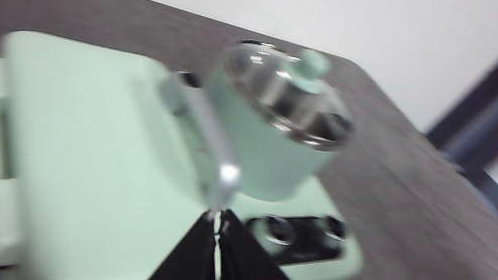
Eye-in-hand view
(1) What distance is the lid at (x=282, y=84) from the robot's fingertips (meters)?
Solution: 0.336m
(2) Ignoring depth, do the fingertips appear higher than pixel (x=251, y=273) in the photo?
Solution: yes
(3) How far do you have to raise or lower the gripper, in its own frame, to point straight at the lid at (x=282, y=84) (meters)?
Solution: down by 0.057m
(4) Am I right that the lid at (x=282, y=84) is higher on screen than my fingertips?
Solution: yes
